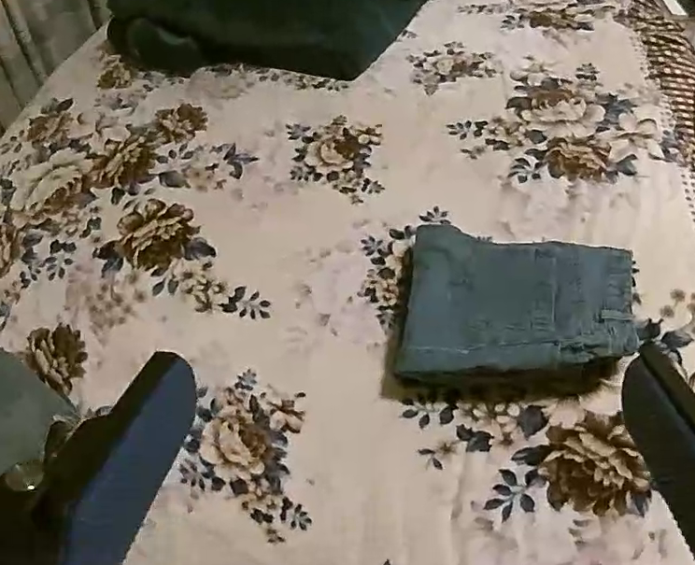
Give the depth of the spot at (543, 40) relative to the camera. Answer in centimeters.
124.0
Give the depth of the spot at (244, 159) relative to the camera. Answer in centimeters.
106.8
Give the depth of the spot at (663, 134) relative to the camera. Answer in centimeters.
98.8
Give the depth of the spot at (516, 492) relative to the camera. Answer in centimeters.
65.1
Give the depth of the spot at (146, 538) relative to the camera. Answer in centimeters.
66.9
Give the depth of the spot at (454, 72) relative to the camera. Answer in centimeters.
118.8
